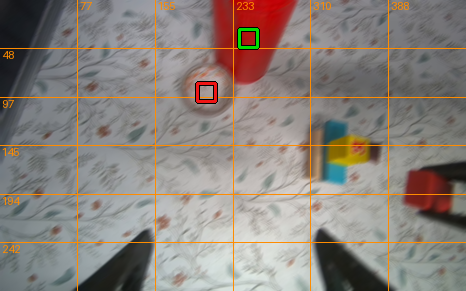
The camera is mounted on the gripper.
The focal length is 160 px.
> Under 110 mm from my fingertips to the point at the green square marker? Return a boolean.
false
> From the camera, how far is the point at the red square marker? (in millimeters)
290
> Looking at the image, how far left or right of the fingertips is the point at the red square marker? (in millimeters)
left by 42
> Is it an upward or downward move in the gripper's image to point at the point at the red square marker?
up
